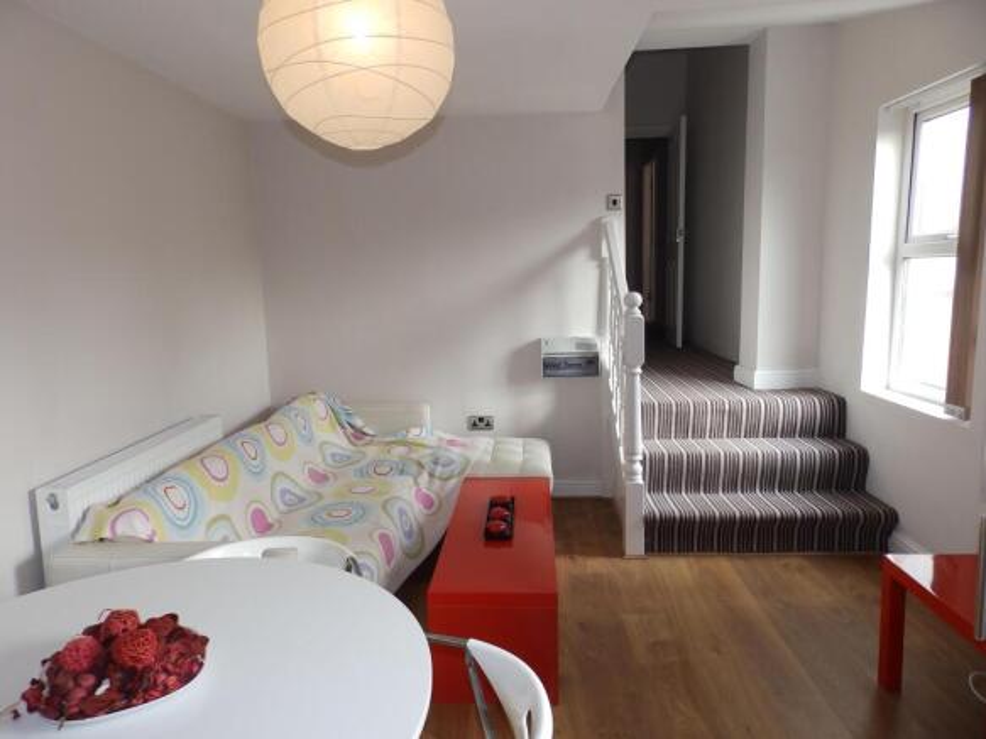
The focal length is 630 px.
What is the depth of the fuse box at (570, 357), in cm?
352.1
